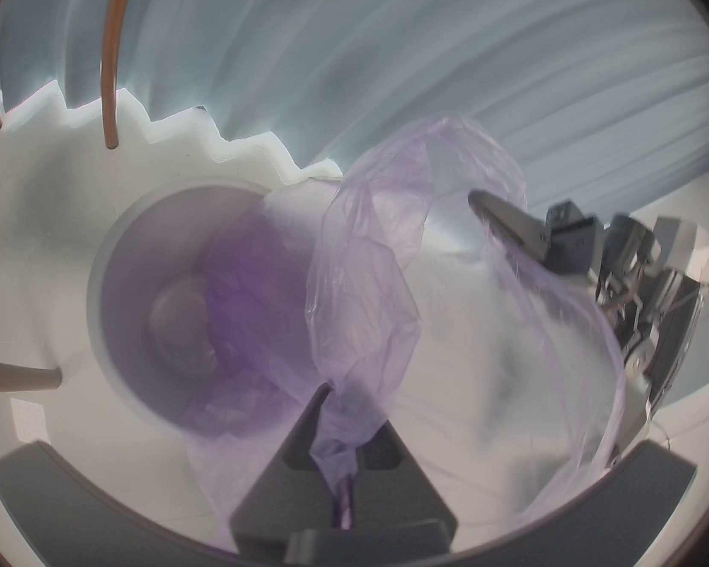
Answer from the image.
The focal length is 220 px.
Question: How long would a straight line from the spot at pixel x=207, y=143 to the spot at pixel x=378, y=85 be? I need it in millimeters.
Answer: About 411 millimeters

Question: how far away is the spot at pixel x=441, y=76 from the spot at pixel x=358, y=109
I need it in millimeters.
Answer: About 244 millimeters

Question: Where along the depth axis is the spot at pixel x=373, y=79, counting from the camera? I need it in millimeters.
Answer: About 342 millimeters

Question: What distance is there between the spot at pixel x=453, y=79 and the spot at pixel x=373, y=79? I need it in millimeters.
Answer: About 225 millimeters

Question: What's the range from the camera to the spot at pixel x=378, y=85? I need it in millimeters.
Answer: About 347 millimeters

Question: Find the depth of the spot at pixel x=453, y=79. I need it in millimeters.
Answer: About 386 millimeters

Question: Is the camera more than 800 millimeters away from the spot at pixel x=441, y=76?
Answer: No

